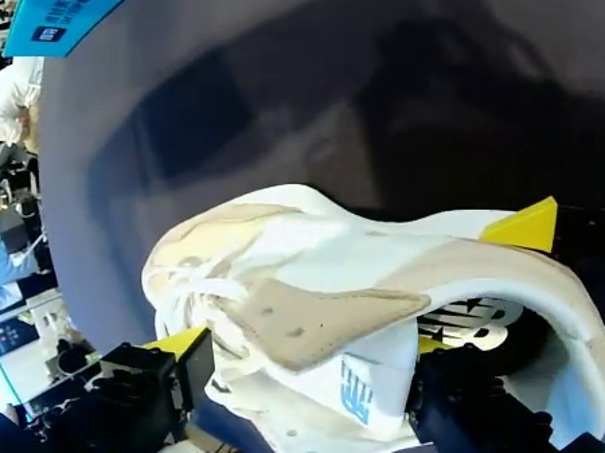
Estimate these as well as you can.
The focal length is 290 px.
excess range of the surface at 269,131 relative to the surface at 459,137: 5 centimetres.
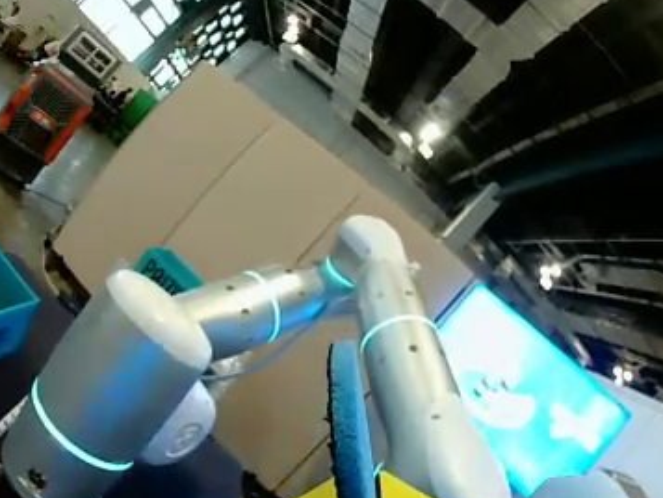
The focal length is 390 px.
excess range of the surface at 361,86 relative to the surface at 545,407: 580 centimetres.
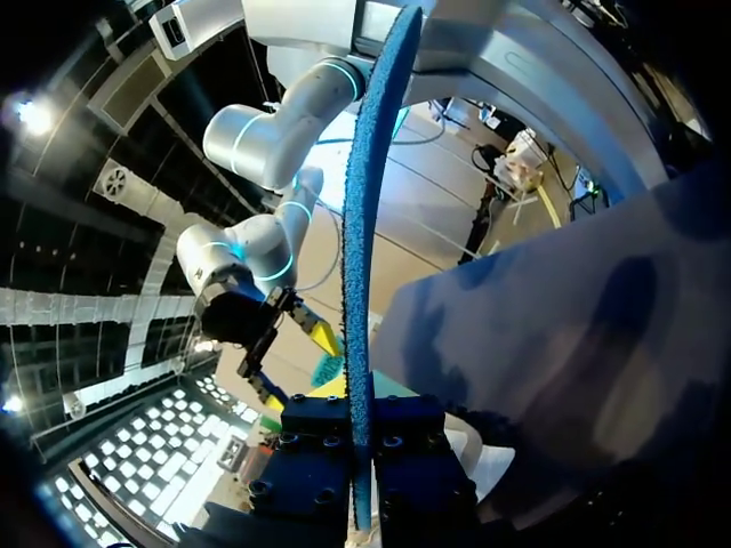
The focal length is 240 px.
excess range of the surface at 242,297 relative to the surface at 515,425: 8 centimetres.
